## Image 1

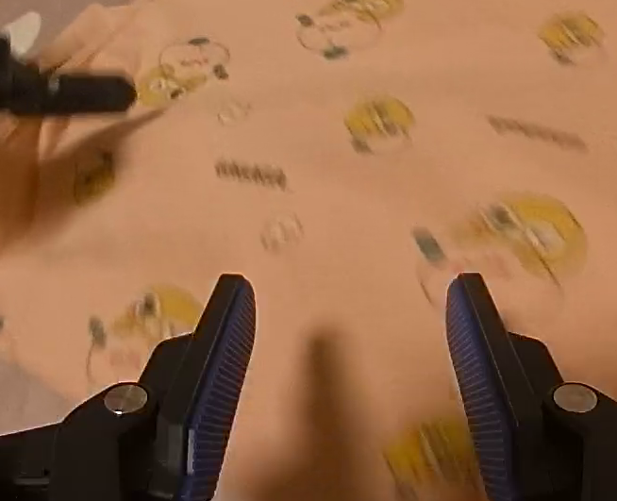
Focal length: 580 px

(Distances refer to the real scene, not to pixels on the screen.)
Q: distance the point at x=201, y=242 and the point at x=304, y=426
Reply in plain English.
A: My estimate is 7.3 cm.
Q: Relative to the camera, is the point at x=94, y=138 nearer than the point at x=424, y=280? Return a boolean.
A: False
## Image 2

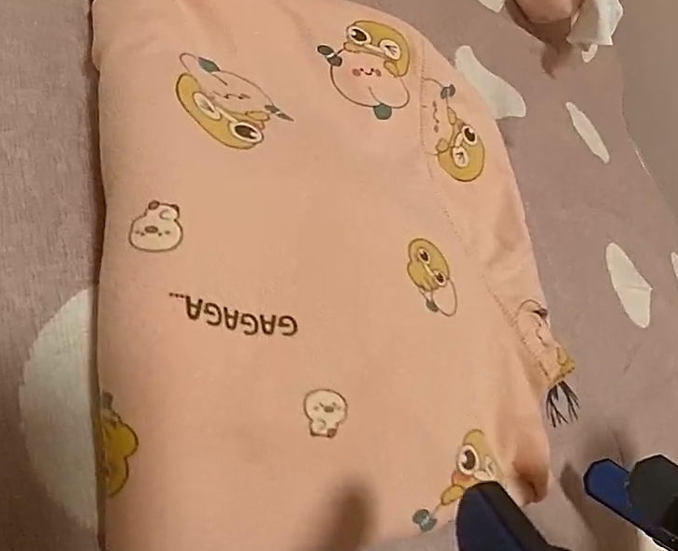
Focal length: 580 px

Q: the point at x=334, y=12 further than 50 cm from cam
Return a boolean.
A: False
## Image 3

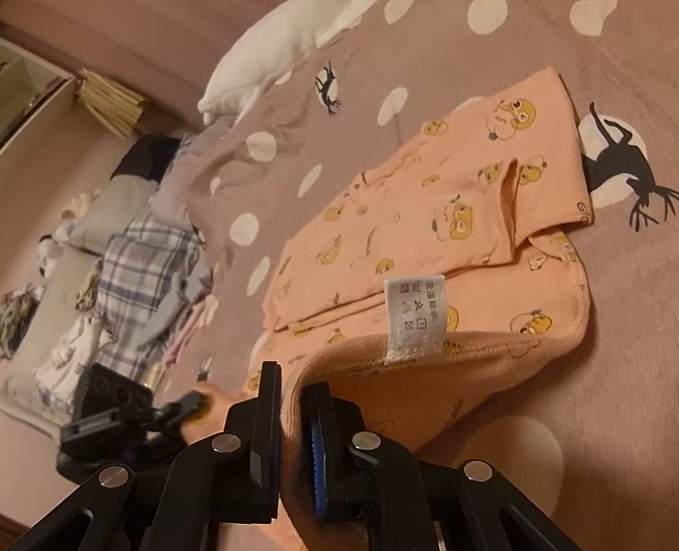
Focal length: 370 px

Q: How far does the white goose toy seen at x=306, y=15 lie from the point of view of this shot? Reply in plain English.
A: I'd say 65.7 cm.
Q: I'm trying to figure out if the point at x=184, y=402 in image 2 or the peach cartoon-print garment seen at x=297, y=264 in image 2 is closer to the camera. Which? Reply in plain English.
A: The closer one is the point at x=184, y=402 in image 2.
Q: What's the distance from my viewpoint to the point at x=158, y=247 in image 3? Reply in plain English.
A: About 109.3 cm from the camera.
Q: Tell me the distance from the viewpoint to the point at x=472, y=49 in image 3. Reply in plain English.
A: It's roughly 36.3 cm from the lens.
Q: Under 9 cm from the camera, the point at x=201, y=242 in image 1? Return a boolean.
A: False
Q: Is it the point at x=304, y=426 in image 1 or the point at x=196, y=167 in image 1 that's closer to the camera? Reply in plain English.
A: The point at x=304, y=426 in image 1 is in front.
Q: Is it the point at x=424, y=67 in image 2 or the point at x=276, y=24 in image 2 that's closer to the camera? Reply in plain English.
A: Pretty sure it's the point at x=276, y=24 in image 2.
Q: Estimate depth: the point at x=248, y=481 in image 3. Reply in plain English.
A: About 6.6 cm.
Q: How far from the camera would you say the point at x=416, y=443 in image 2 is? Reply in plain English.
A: 15.4 cm.
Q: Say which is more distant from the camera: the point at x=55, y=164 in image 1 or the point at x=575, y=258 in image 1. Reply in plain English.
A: It's the point at x=55, y=164 in image 1.
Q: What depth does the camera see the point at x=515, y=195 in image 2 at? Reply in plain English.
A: It's roughly 26.1 cm from the lens.
